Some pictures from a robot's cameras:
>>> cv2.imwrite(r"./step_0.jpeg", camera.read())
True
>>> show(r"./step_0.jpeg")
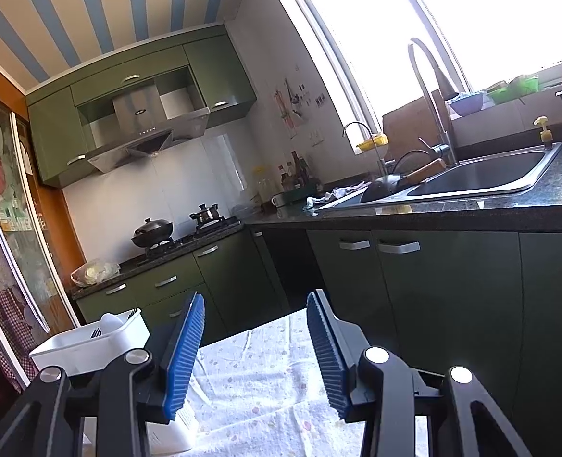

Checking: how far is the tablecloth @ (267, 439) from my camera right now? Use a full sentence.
The tablecloth @ (267, 439) has a depth from the camera of 0.8 feet.
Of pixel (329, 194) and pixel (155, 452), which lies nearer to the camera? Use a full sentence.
From the camera's viewpoint, the closer of pixel (329, 194) and pixel (155, 452) is pixel (155, 452).
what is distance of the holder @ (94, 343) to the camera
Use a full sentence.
The holder @ (94, 343) is at a depth of 0.7 feet.
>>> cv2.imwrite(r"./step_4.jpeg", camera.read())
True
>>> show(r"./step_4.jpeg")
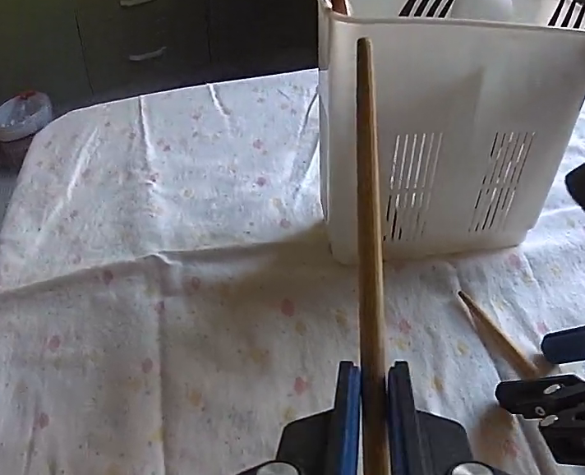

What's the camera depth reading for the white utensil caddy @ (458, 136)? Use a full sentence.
The depth of the white utensil caddy @ (458, 136) is 0.8 feet.
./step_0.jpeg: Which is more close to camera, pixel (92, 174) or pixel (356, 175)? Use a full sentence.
Of the two, pixel (92, 174) and pixel (356, 175), the one nearest the camera is pixel (356, 175).
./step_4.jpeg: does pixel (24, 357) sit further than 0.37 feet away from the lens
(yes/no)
Yes.
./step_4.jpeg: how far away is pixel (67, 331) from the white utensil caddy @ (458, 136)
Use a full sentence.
The straight-line distance between the white utensil caddy @ (458, 136) and pixel (67, 331) is 0.8 feet.
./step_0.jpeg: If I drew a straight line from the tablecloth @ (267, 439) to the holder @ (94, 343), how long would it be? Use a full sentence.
The distance from the tablecloth @ (267, 439) to the holder @ (94, 343) is 0.6 feet.
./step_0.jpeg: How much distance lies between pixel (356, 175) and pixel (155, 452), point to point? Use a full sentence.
The segment joining pixel (356, 175) and pixel (155, 452) has a length of 5.2 feet.
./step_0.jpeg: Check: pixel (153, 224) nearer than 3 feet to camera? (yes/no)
No.
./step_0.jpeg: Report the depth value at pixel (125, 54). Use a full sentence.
The depth of pixel (125, 54) is 5.8 feet.
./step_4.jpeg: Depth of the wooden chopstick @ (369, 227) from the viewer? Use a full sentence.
In camera coordinates, the wooden chopstick @ (369, 227) has a depth of 0.5 feet.
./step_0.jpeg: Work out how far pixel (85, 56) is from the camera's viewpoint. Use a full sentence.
Pixel (85, 56) is at a depth of 5.1 feet.
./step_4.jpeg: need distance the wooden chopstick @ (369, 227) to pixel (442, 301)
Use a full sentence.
The direct distance between the wooden chopstick @ (369, 227) and pixel (442, 301) works out to 0.5 feet.
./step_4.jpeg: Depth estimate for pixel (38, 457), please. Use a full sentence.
Pixel (38, 457) lies at roughly 0.7 feet from the camera.
